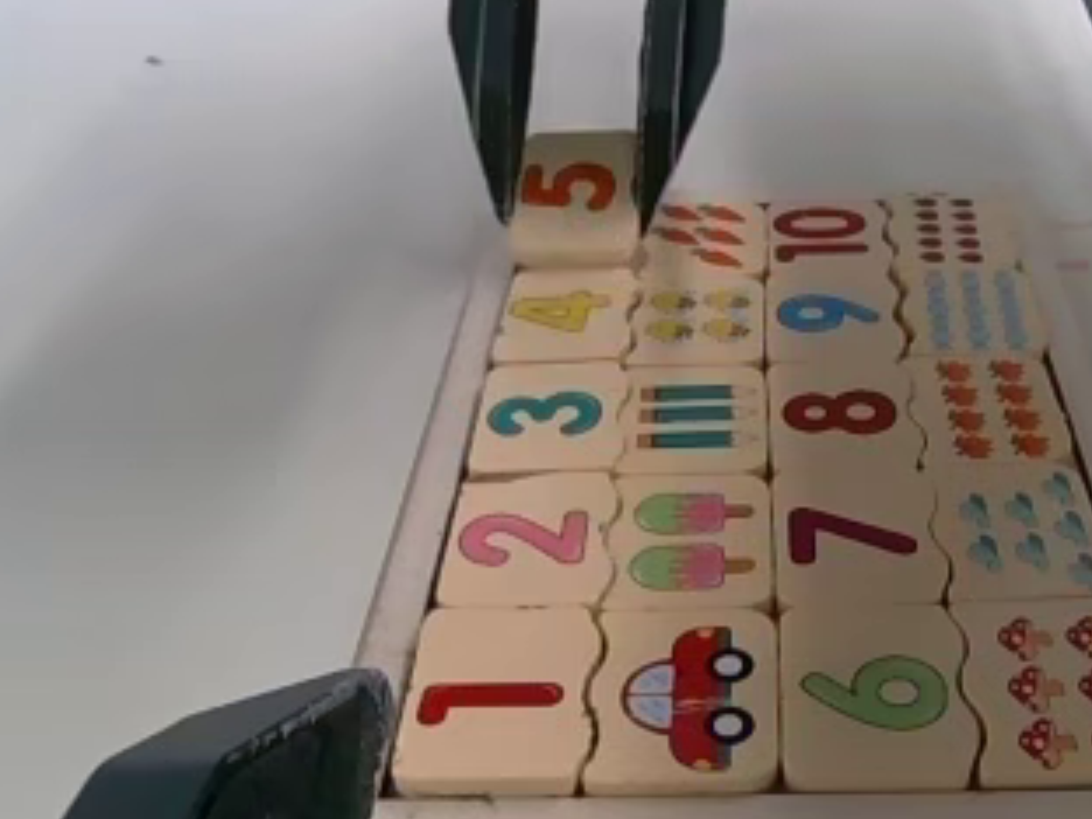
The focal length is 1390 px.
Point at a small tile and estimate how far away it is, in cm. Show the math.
Location: (680, 698)
Opposite edges: (589, 701), (778, 701)
Size in pixels = 778 - 589 = 189 px
Real size ~ 2.8 cm
Depth = focal length * real size / size in pixels = 1390 * 2.8 / 189 = 20.6 cm
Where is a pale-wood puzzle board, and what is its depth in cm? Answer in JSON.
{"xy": [775, 568], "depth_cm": 23.1}
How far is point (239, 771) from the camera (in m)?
0.074
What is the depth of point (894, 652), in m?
0.215
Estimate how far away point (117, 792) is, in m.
0.071
